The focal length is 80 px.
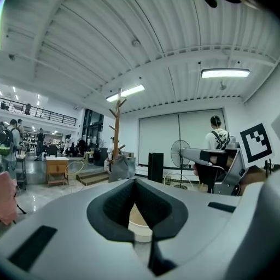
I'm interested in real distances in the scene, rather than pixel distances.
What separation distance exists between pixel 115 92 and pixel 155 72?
1539 millimetres

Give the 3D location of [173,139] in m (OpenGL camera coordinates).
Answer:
(1.469, 0.036, -3.556)

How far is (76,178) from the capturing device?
8.356ft

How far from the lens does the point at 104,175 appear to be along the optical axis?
3.165 meters

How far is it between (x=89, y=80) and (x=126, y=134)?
3.042m

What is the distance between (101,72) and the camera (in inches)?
67.88

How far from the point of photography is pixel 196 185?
2.574 meters

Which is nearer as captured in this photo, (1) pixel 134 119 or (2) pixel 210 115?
(2) pixel 210 115

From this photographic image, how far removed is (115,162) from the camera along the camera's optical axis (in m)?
0.645

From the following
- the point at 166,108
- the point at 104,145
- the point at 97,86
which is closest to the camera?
the point at 97,86

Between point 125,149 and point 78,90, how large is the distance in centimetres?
346.7

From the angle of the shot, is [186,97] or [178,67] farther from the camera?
[186,97]

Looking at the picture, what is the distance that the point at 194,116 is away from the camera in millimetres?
3195

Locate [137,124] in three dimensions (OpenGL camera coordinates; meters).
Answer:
(-0.125, 0.816, -4.260)

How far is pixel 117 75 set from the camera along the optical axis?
1.900 meters

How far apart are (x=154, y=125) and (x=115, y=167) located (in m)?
3.596

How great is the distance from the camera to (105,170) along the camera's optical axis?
136.78 inches

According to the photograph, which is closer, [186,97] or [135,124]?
[186,97]

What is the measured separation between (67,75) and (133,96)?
2277mm

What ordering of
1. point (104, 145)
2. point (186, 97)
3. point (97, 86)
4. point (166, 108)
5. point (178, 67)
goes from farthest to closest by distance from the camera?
point (104, 145) > point (166, 108) > point (186, 97) > point (97, 86) > point (178, 67)

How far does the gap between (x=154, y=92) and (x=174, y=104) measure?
3.989 ft

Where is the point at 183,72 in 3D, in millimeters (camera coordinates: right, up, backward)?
(1218, 1805, -1741)

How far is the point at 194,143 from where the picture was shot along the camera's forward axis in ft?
10.371
